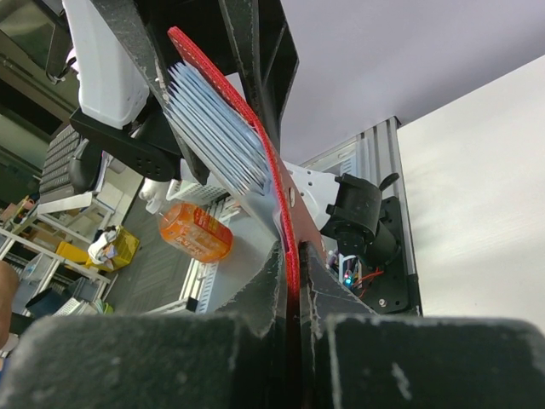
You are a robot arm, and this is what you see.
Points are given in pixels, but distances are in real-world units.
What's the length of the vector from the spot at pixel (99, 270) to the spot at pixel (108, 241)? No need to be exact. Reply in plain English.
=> The direct distance between the spot at pixel (99, 270) and the spot at pixel (108, 241) works out to 45 cm.
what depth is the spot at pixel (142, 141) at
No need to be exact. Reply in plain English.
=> The spot at pixel (142, 141) sits 44 cm from the camera.
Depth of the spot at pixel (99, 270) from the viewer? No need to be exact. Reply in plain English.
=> The spot at pixel (99, 270) has a depth from the camera of 368 cm.
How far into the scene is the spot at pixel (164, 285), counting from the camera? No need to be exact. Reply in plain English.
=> Looking through the camera, the spot at pixel (164, 285) is about 277 cm away.
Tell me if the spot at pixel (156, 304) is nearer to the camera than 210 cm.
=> no
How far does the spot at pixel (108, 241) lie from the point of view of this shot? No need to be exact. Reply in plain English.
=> The depth of the spot at pixel (108, 241) is 342 cm.
